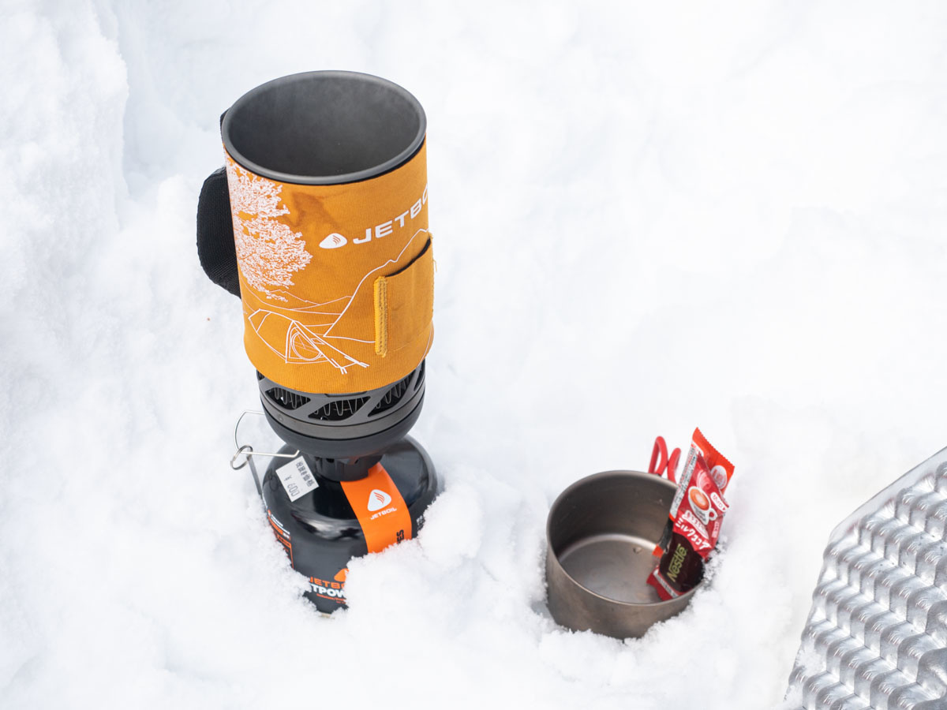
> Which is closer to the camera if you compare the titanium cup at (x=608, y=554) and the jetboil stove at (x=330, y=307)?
jetboil stove
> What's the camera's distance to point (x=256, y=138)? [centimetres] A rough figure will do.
77
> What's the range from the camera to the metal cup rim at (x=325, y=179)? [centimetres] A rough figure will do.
70
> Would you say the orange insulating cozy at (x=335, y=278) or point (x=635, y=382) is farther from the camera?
point (x=635, y=382)
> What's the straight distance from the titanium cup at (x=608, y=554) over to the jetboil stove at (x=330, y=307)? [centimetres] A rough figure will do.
28
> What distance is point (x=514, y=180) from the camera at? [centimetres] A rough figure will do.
104
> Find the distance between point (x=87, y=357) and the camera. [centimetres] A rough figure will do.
87
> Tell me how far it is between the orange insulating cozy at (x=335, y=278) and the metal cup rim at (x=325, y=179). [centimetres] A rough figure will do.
5
